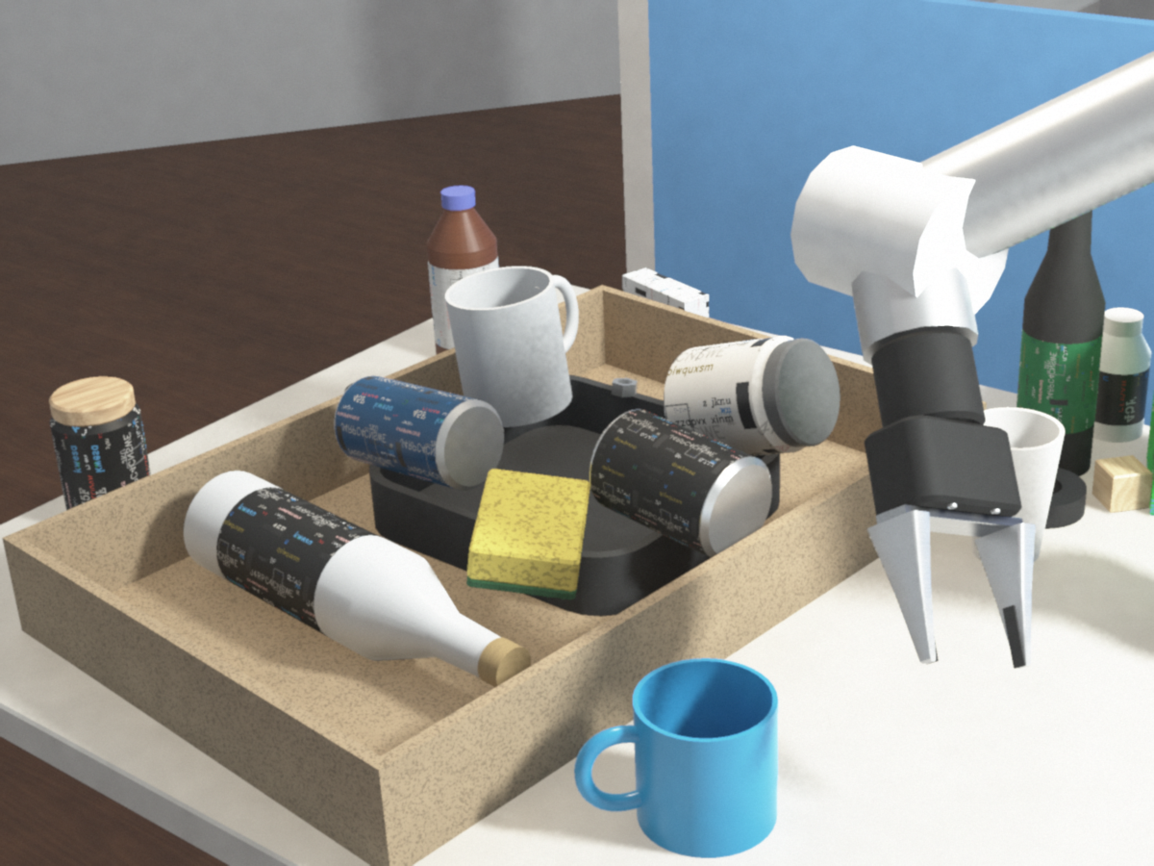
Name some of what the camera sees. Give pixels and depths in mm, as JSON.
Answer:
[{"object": "jar", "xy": [97, 438], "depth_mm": 1330}, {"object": "mug", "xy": [514, 341], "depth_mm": 1347}]

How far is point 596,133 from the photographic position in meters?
4.537

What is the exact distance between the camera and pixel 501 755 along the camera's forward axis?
1.024m

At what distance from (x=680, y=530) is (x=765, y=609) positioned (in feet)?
0.262

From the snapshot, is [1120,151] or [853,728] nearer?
[1120,151]

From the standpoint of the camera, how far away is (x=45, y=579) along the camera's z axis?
1178 millimetres

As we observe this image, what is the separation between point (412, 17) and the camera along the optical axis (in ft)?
15.207

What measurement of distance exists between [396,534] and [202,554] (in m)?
0.148

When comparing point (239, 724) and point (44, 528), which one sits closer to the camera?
point (239, 724)

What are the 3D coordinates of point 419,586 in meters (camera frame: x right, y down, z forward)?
(-0.102, 0.099, 1.138)

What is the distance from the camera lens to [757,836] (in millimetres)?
993

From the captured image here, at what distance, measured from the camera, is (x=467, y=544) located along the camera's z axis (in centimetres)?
126.7

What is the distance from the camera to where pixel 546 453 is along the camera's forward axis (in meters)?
1.440

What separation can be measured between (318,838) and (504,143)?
360.3 cm

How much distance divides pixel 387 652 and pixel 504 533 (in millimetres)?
109

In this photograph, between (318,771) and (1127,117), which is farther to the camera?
(318,771)

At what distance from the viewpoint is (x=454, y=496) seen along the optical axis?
1380 millimetres

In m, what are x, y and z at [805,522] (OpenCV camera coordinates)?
(0.155, 0.061, 1.192)
